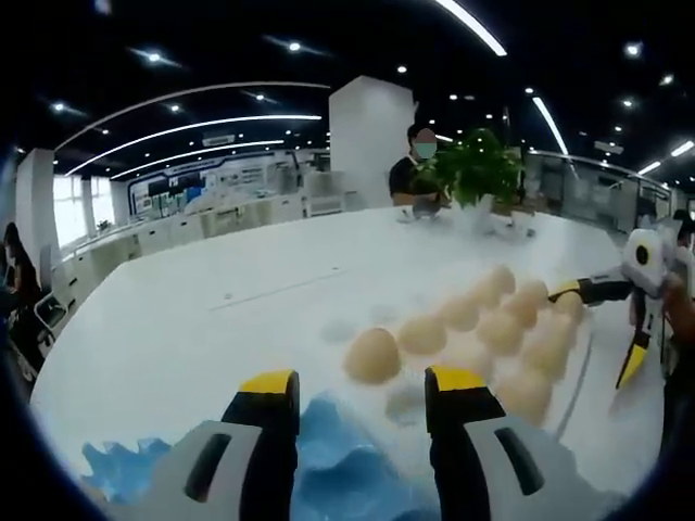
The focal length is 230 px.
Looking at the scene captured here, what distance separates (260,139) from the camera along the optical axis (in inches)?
168.33

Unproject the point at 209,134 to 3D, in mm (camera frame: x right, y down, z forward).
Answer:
(-3387, -2992, 3834)

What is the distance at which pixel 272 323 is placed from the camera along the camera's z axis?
27.1 centimetres

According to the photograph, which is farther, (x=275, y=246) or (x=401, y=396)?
(x=275, y=246)

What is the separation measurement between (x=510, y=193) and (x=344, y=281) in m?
0.594

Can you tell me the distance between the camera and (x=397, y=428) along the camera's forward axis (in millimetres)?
108

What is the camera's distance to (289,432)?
62 millimetres

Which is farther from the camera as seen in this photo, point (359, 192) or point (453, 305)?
point (359, 192)

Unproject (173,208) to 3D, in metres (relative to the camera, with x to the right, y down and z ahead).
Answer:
(-4.200, -1.275, 3.911)

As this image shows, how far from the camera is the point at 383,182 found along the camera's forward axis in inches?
123.37

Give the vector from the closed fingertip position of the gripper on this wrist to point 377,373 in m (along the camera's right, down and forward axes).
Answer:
(0.017, 0.026, 0.024)

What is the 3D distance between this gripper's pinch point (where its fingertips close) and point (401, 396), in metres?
0.047

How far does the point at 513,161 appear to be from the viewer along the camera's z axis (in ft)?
1.830

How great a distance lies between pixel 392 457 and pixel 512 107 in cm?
511.7

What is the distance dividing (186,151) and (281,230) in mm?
5310

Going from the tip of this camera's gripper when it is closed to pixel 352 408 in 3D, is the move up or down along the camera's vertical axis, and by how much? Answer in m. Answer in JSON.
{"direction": "down", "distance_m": 0.040}

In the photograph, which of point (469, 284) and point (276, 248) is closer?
point (469, 284)

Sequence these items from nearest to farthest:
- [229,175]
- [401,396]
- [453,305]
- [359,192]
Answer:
[401,396], [453,305], [359,192], [229,175]

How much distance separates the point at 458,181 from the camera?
1.869 ft

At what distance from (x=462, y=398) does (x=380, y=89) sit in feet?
12.522

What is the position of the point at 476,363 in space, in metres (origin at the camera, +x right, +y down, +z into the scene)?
(0.086, 0.071, 0.140)

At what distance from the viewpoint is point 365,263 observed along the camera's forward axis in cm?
45.4

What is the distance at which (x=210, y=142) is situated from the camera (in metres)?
3.920

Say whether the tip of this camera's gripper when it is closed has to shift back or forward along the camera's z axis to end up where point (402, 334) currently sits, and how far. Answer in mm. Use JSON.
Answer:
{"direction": "forward", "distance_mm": 55}

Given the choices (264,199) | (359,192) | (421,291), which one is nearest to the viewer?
(421,291)

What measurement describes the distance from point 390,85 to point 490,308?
152.55 inches

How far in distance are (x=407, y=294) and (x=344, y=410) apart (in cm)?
16.8
